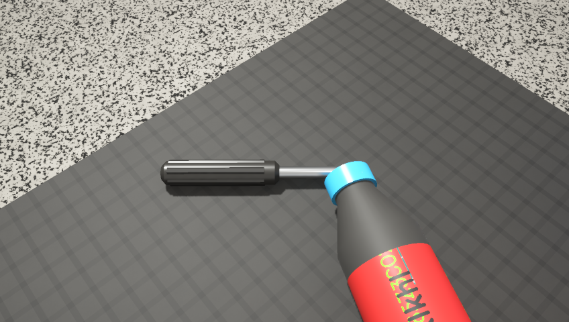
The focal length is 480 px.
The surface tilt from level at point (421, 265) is 16 degrees.
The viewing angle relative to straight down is 35 degrees.
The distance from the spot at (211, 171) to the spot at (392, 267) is 13 centimetres.
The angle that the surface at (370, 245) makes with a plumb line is 61 degrees.
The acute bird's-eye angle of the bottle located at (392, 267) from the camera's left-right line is 72 degrees.
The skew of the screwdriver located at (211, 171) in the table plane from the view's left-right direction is 0 degrees.
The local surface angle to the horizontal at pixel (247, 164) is 8 degrees.
